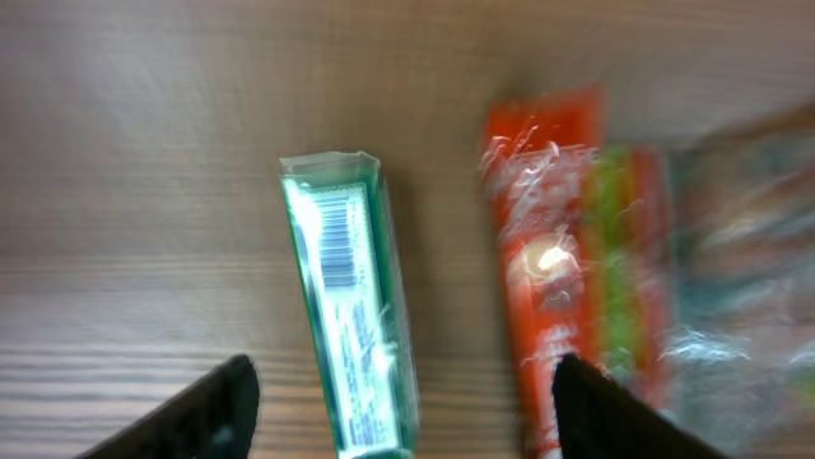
the teal packet side relative to gripper (left/right) - Left
EE-frame vertical error the teal packet - Up: 3 centimeters
